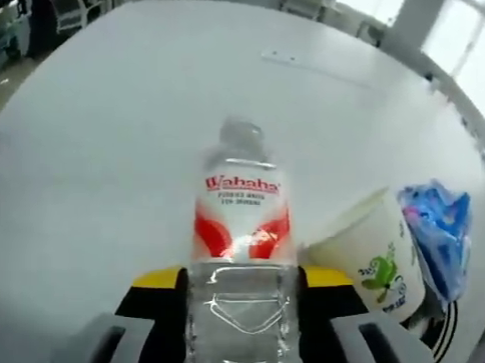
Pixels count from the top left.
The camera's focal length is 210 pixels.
After spinning the image a full circle, would the paper cup lie right or left of centre?

right

In which direction, right or left, would the paper cup travel across the frame if it were brought toward the middle?

left

